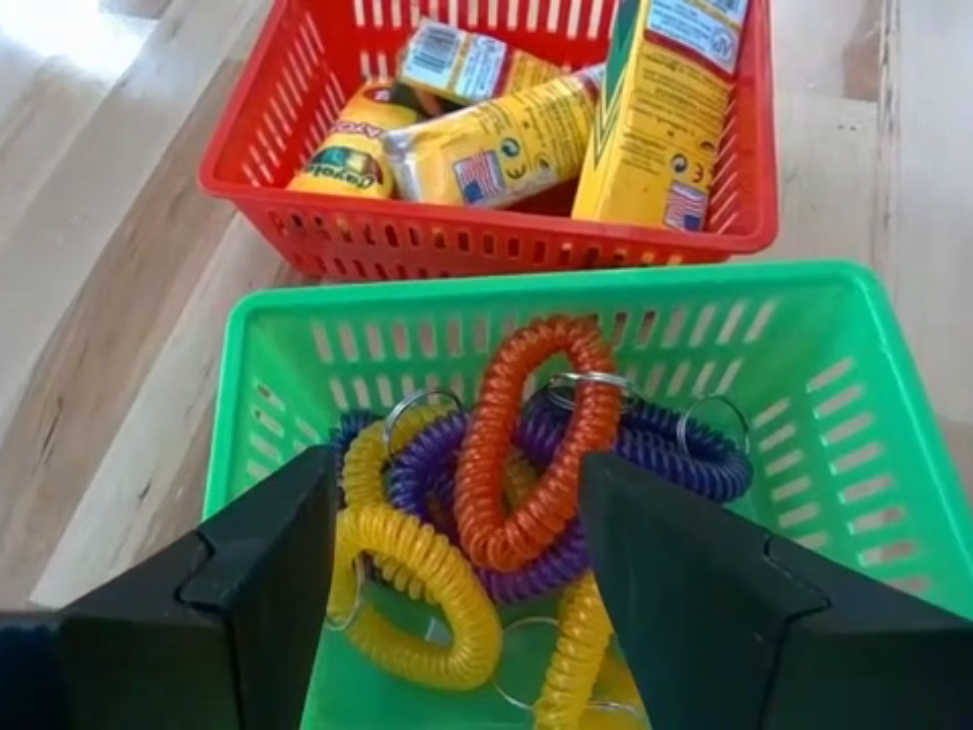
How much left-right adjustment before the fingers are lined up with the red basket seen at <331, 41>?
left by 3.5 centimetres
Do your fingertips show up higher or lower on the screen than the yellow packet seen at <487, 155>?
lower
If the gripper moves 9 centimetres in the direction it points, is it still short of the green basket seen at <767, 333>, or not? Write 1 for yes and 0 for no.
0
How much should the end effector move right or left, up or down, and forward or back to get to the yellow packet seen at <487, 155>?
right by 1.6 centimetres; up by 4.9 centimetres; forward by 10.3 centimetres
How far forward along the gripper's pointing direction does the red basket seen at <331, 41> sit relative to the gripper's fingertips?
17.3 centimetres
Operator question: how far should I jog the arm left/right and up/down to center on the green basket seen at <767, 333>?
right by 8.5 centimetres; up by 0.7 centimetres
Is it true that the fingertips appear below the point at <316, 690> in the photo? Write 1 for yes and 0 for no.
0
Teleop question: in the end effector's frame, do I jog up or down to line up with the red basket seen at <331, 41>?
up
